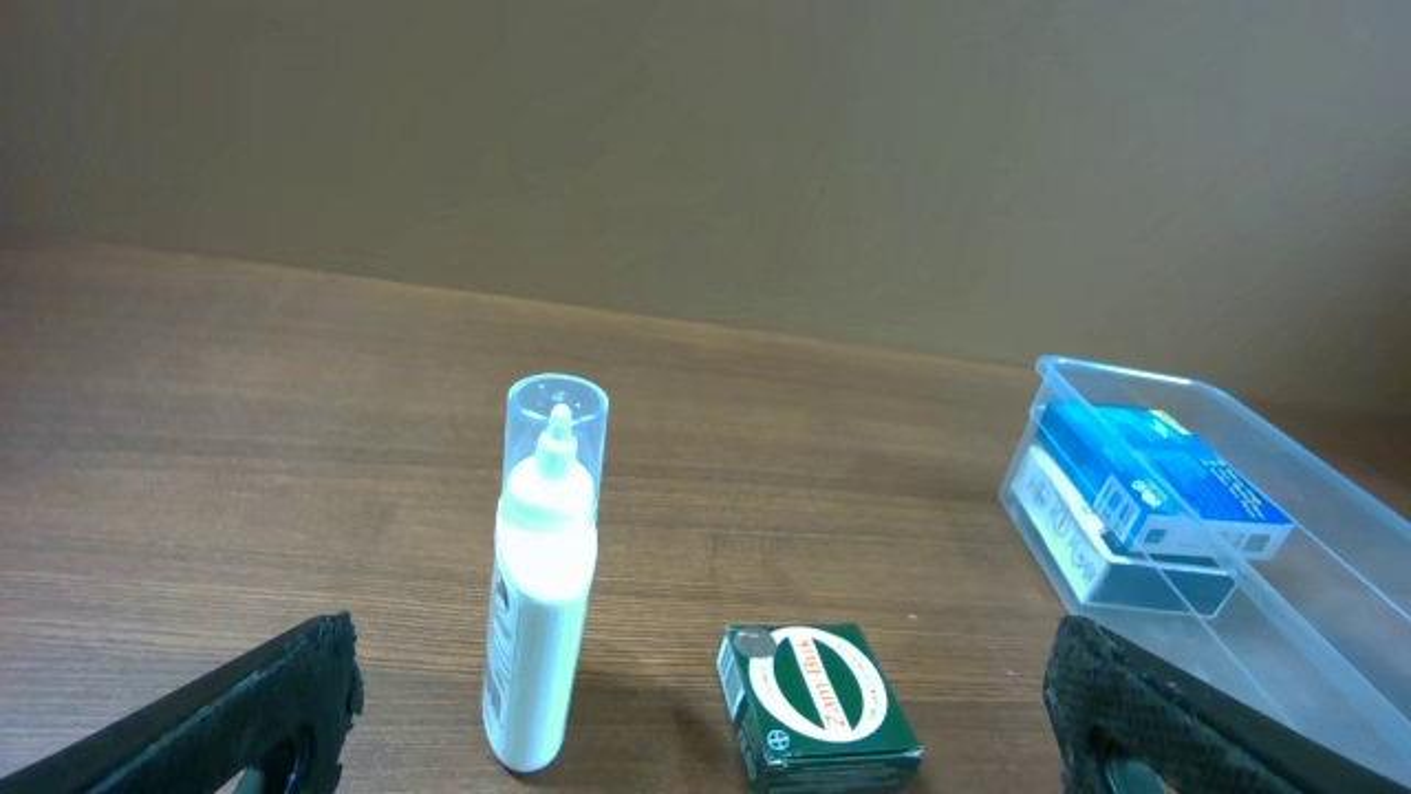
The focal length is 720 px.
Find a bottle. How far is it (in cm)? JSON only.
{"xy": [556, 422], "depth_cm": 19.4}
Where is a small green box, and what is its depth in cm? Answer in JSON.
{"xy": [825, 737], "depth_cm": 26.0}
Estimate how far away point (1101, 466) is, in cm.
39.5
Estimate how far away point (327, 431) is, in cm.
39.9
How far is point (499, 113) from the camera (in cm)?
52.7
